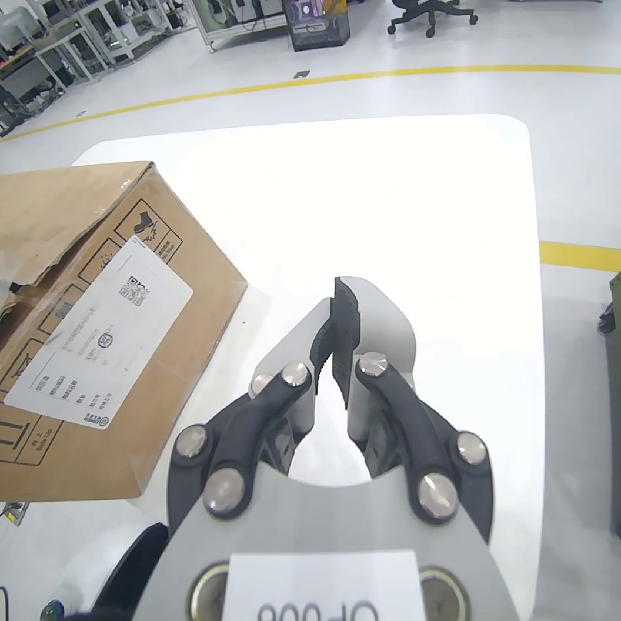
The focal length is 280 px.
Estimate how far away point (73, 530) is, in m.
0.235
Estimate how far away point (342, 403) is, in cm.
25.0
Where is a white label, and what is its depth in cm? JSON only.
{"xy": [90, 330], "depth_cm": 18.8}
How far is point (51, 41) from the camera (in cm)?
319.5
